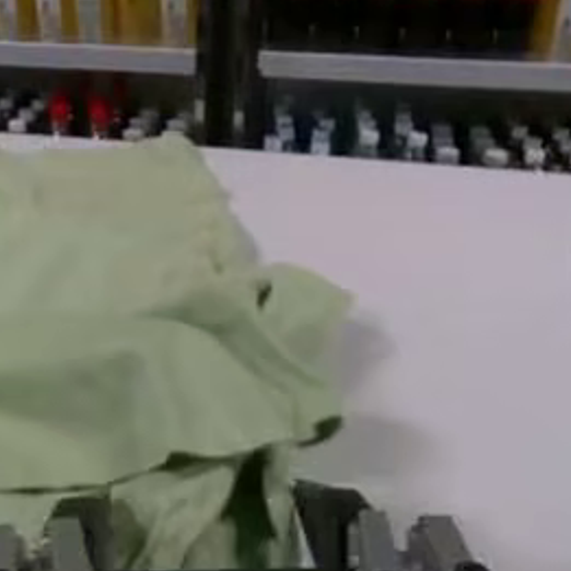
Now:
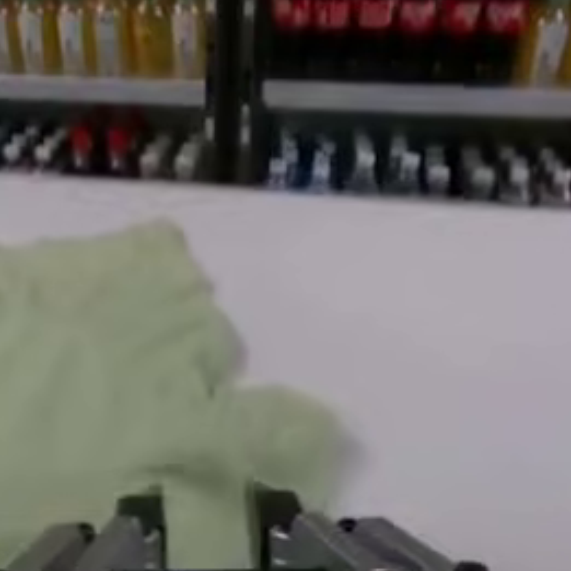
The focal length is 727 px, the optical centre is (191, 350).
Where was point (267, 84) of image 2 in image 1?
[263, 53]
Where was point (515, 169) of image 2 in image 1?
[529, 149]
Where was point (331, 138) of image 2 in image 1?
[330, 115]
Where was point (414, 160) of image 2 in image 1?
[421, 139]
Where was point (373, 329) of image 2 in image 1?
[424, 316]
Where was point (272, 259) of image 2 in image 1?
[288, 228]
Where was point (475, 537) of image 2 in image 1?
out of view
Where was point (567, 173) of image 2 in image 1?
out of view
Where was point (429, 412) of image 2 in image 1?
[515, 427]
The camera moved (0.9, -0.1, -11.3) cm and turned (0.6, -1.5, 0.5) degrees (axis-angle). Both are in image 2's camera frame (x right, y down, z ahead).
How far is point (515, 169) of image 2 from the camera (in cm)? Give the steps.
Match in image 1: (529, 149)
Lens distortion: small
With the camera's turn undone = (529, 149) rotated by (-0.6, 1.5, -0.5) degrees = (550, 152)
Shift in x = 550 - 515 = 35 px
Pixels from centre = 550 - 191 = 359 px
Depth = (focal length * move right - pixels from centre * move ahead) / shift = (727 * 0.9 - 359 * (-11.3)) / 35 = (654.3 - (-4056.7)) / 35 = 4711 / 35 = 134.6 cm
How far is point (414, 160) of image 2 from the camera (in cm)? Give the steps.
Match in image 1: (421, 139)
Lens distortion: small
With the camera's turn undone = (421, 139) rotated by (-0.6, 1.5, -0.5) degrees = (440, 143)
Shift in x = 440 - 414 = 26 px
Pixels from centre = 440 - 191 = 249 px
Depth = (focal length * move right - pixels from centre * move ahead) / shift = (727 * 0.9 - 249 * (-11.3)) / 26 = (654.3 - (-2813.7)) / 26 = 3468 / 26 = 133.4 cm
